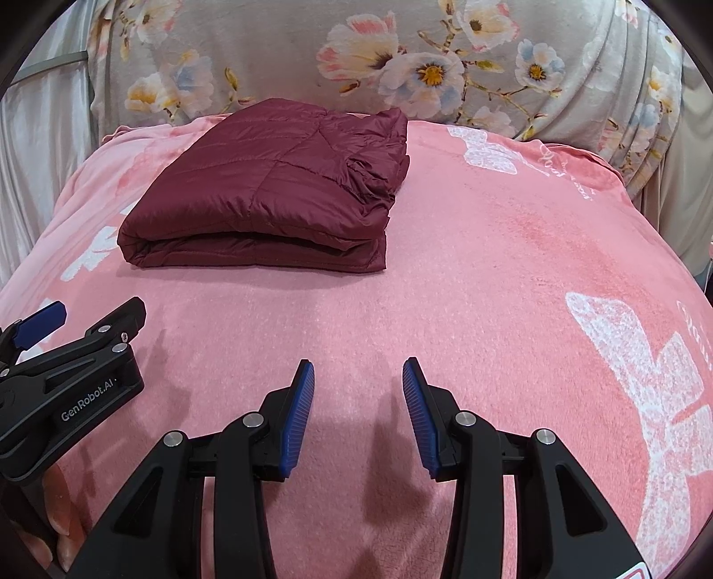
Depth reading at the folded jacket @ (272, 191)? (Unit: inches) Roughly is fine. Leave out the unit. Answer: 7
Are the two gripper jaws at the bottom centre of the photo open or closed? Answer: Open
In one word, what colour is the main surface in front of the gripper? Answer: Pink
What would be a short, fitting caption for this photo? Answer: Gripper facing a folded maroon quilted item
Is the blanket @ (490, 267) at a shallower depth than the spot at pixel (301, 330)? (yes/no) Answer: no
